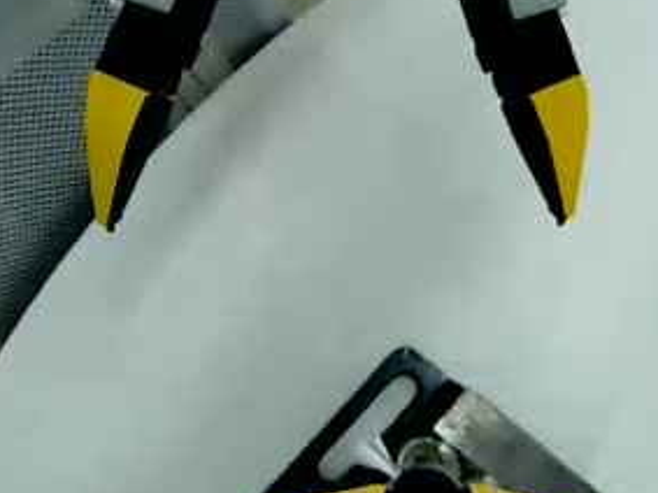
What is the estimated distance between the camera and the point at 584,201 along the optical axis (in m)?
0.23

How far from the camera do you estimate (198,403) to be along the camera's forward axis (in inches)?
8.39

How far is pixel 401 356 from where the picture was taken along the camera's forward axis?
0.678 ft

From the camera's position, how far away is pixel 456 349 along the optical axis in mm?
210

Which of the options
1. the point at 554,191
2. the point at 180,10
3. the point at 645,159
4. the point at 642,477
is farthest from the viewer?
the point at 645,159

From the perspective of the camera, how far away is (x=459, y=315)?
0.704 feet

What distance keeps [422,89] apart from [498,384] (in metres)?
0.16

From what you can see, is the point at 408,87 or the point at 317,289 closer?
the point at 317,289

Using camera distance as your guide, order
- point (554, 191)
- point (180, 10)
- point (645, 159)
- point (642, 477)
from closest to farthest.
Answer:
point (180, 10)
point (554, 191)
point (642, 477)
point (645, 159)

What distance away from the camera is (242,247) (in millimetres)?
233

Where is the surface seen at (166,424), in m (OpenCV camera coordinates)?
(-0.078, 0.081, 0.211)

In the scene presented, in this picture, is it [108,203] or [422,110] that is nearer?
[108,203]

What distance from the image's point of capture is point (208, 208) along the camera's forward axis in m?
0.24

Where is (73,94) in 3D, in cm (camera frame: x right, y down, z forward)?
(-15.2, -8.7, 25.0)

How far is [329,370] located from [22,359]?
170mm

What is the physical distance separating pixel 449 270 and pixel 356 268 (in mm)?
43

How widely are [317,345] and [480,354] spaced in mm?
73

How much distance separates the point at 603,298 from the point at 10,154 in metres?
0.33

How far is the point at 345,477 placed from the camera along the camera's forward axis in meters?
0.20

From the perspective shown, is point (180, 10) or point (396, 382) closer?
point (180, 10)

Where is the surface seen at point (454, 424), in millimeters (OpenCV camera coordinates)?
(42, 62, 160)

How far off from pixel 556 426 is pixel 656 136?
176mm

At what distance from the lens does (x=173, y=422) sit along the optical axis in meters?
0.21
